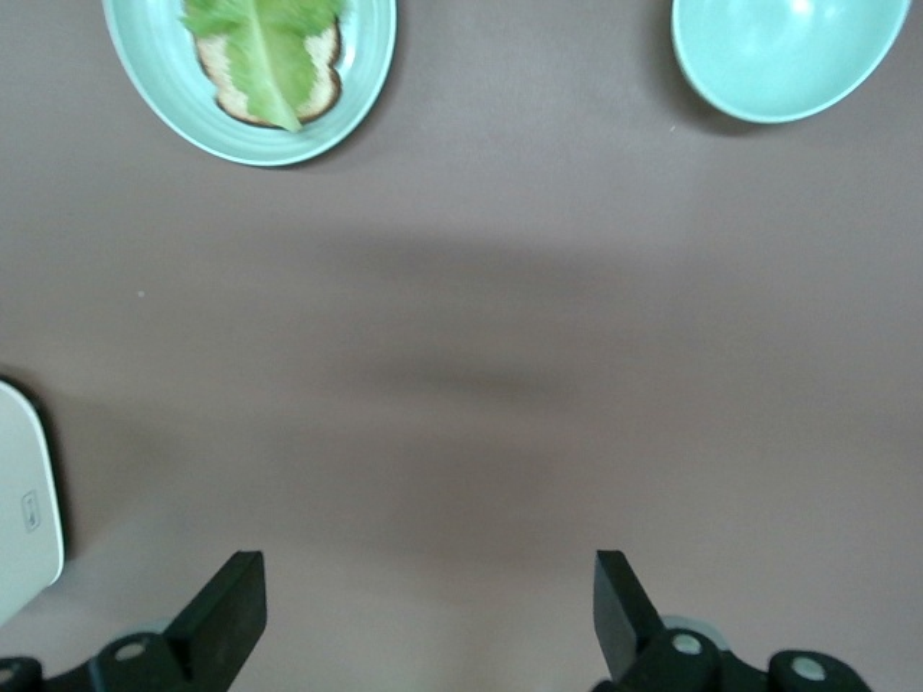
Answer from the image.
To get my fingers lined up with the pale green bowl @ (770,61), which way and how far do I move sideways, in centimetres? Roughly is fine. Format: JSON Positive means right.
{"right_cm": 21}
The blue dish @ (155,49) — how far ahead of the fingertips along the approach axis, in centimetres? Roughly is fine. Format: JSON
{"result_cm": 25}
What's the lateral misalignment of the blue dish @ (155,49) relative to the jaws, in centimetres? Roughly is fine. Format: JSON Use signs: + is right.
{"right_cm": -21}
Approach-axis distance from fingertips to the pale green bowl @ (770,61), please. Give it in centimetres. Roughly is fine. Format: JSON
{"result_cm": 23}
